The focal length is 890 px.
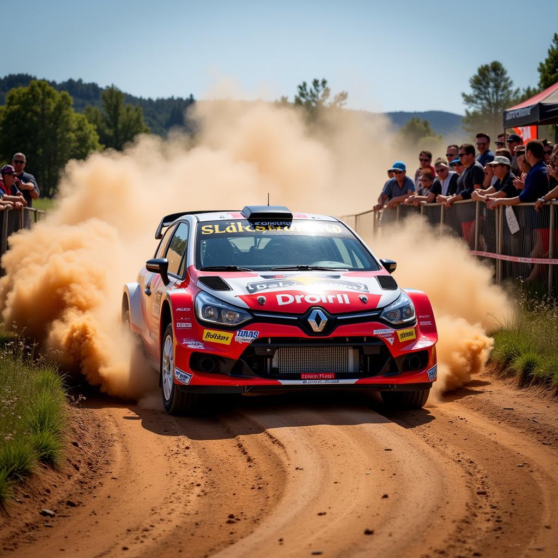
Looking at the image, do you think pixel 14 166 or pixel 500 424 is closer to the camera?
pixel 500 424

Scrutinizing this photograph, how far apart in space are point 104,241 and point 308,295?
271 inches

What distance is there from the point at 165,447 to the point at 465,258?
25.7 ft

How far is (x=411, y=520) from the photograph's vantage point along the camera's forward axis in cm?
481

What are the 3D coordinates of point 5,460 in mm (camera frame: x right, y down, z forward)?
(-1719, 1141, 5594)

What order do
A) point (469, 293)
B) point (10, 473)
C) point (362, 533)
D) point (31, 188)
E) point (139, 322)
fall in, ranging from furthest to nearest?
point (31, 188) → point (469, 293) → point (139, 322) → point (10, 473) → point (362, 533)

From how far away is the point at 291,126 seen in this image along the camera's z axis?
115 feet

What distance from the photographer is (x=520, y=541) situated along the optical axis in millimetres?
4527

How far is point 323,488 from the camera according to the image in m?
5.43

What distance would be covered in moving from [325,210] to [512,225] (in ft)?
88.6

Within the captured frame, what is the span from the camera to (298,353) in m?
7.40

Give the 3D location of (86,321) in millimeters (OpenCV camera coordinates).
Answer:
(-2186, 487, 10141)

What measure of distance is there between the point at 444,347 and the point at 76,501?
4.93m

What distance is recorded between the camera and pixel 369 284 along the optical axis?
26.1 feet

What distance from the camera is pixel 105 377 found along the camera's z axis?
9.15m

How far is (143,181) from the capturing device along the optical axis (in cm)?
2377

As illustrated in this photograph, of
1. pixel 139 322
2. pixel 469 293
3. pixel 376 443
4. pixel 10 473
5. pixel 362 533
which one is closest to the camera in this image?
pixel 362 533

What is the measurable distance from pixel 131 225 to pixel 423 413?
15.4 meters

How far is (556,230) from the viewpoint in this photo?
1152 centimetres

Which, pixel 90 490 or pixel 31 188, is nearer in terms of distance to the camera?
pixel 90 490

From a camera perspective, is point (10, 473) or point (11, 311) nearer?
point (10, 473)

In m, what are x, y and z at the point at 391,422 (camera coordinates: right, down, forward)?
(0.91, 1.17, 7.24)

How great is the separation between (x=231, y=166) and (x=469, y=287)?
1724 centimetres
